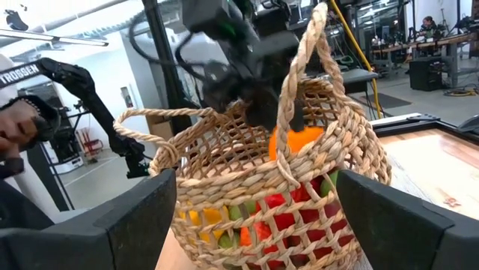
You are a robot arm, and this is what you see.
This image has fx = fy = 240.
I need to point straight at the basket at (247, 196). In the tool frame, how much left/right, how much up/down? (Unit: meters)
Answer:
Go 0.003 m left and 0.056 m down.
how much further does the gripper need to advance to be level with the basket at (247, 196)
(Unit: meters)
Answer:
0.067 m in the pointing direction.
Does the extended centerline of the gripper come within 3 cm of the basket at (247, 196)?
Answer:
No
